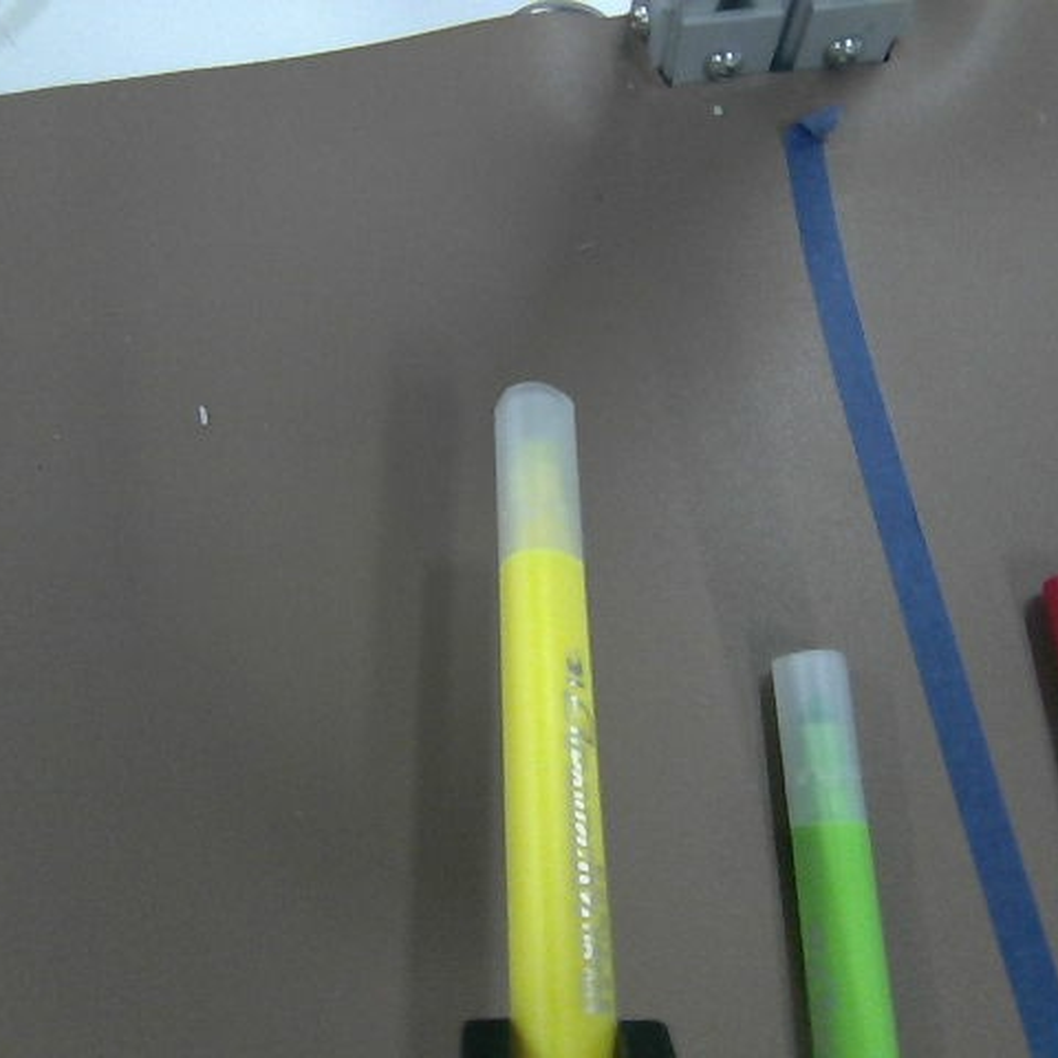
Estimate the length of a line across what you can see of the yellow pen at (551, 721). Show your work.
True size ~ 1.6 cm
Edges: (502, 724), (594, 719)
Apparent size = sqrt((594 - 502)**2 + (724 - 719)**2) = 92 px
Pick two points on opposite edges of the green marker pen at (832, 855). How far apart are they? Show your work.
True size ~ 1.5 cm
Edges: (794, 860), (871, 851)
Apparent size = sqrt((871 - 794)**2 + (860 - 851)**2) = 78 px
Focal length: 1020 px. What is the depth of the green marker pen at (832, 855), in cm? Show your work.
Depth = focal length * true size / apparent size = 1020 * 1.5 / 78 = 19.6 cm
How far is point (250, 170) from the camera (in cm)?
28.0
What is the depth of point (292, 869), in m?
0.218
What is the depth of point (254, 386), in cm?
25.8
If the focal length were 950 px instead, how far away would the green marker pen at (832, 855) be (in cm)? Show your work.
Depth = focal length * true size / apparent size = 950 * 1.5 / 78 = 18.3 cm
